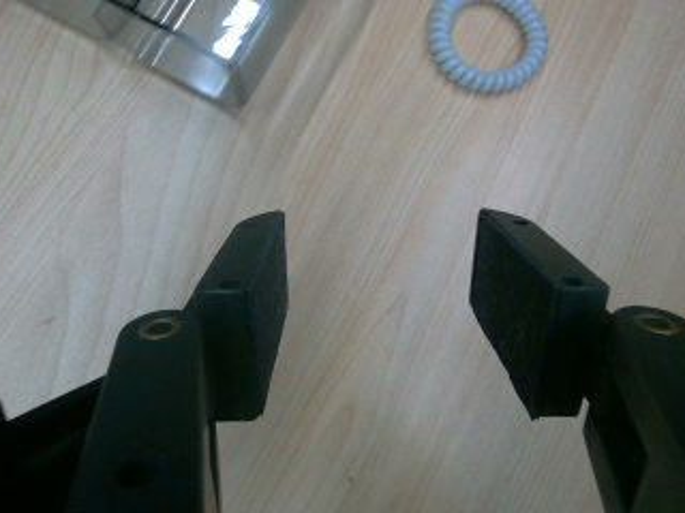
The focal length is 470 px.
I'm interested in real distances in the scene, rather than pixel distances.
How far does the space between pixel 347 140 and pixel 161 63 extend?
80 mm

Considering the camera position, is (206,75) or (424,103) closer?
(206,75)

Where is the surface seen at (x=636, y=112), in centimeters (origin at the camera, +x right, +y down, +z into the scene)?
(13.5, -6.6, 20.8)

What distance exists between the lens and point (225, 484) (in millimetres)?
179

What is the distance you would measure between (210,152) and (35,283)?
0.086 metres

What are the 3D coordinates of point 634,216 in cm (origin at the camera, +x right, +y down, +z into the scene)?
(13.0, -1.8, 20.3)

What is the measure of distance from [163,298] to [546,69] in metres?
0.194

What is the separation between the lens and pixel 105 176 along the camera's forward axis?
0.191 m

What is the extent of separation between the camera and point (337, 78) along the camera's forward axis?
201 millimetres

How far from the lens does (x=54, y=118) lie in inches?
7.56

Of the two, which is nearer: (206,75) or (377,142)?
(206,75)

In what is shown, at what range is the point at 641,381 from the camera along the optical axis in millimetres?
62

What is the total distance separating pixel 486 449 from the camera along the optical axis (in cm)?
18.8

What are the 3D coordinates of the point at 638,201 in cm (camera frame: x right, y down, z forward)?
(13.2, -2.4, 20.4)

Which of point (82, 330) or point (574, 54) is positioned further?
point (574, 54)

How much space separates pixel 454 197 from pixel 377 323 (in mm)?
63

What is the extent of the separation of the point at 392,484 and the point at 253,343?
0.432ft

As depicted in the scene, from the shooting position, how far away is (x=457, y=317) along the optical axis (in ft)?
0.633

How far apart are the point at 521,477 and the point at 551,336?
0.139m

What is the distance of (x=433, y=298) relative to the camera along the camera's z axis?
0.634 feet

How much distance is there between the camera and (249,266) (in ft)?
0.287
